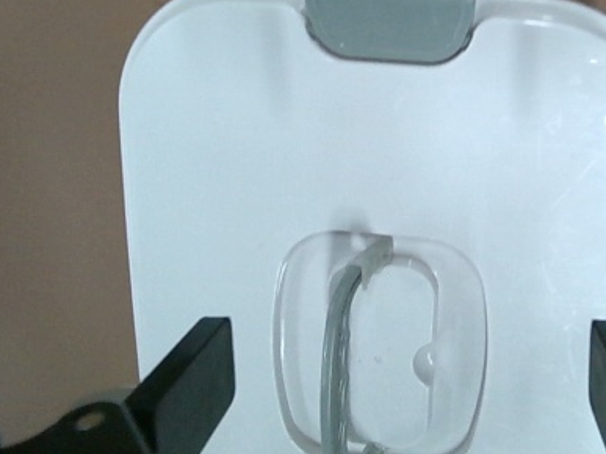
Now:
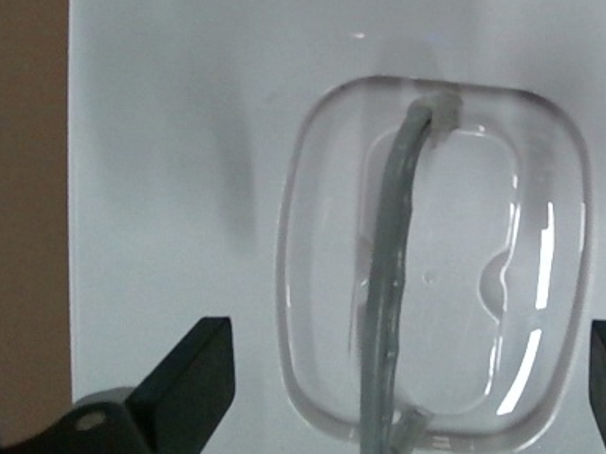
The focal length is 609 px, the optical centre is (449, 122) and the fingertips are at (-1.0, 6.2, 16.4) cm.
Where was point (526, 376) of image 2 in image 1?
[451, 423]
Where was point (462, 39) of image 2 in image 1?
[387, 207]
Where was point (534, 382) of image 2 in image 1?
[457, 427]
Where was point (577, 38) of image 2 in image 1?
[467, 205]
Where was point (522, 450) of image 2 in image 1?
out of view
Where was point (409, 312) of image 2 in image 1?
[365, 382]
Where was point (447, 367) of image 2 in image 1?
[395, 416]
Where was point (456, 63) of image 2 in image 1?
[384, 222]
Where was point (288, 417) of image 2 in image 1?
[288, 445]
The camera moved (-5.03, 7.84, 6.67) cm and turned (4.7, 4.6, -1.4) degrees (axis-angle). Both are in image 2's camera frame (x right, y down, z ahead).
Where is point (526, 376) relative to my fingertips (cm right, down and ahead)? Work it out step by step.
In image 1: (451, 423)
Lens distortion: small
With the camera's turn undone = (451, 423) rotated by (-4.7, -4.6, 1.4) degrees = (393, 489)
Disparity in x = 393 − 526 = -133 px
Pixels from centre = 393 − 449 = -56 px
Depth = (focal length × move right − pixels from centre × move ahead) ÷ disparity = (609 × (-5.03) − (-56) × 6.67) ÷ (-133) = (-3063.27 − (-373.52)) ÷ (-133) = -2689.75 ÷ (-133) = 20.2 cm
Right of the camera = (x − centre x) × depth ÷ focal length = (526 − 449) × 20.2 ÷ 609 = 2.6 cm
Down from the camera = (y − centre y) × depth ÷ focal length = (376 − 122) × 20.2 ÷ 609 = 8.4 cm
Offset = (right, down, depth) − fingertips = (2.6, 8.4, 20.2) − (-1.0, 6.2, 16.4) = (3.6, 2.2, 3.8) cm
Between the fingers? no
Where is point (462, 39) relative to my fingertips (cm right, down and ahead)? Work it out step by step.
In image 1: (387, 207)
Lens distortion: small
With the camera's turn undone = (387, 207) rotated by (-4.7, -4.6, 1.4) degrees = (333, 258)
Disparity in y = 258 − 39 = 219 px
Pixels from centre = 258 − 122 = 136 px
Depth = (focal length × move down − pixels from centre × move ahead) ÷ disparity = (609 × 7.84 − 136 × 6.67) ÷ 219 = (4774.56 − 907.12) ÷ 219 = 3867.44 ÷ 219 = 17.7 cm
Right of the camera = (x − centre x) × depth ÷ focal length = (462 − 449) × 17.7 ÷ 609 = 0.4 cm
Down from the camera = (y − centre y) × depth ÷ focal length = (39 − 122) × 17.7 ÷ 609 = -2.4 cm
Offset = (right, down, depth) − fingertips = (0.4, -2.4, 17.7) − (-1.0, 6.2, 16.4) = (1.4, -8.6, 1.3) cm
Between the fingers? no
